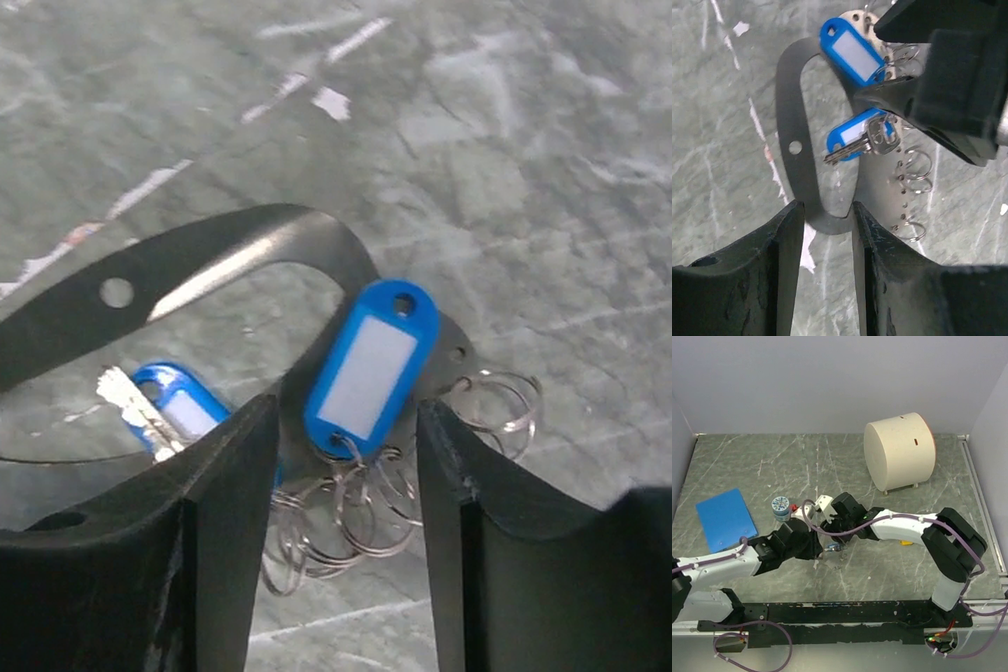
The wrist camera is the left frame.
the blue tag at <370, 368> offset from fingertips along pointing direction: 1.1cm.
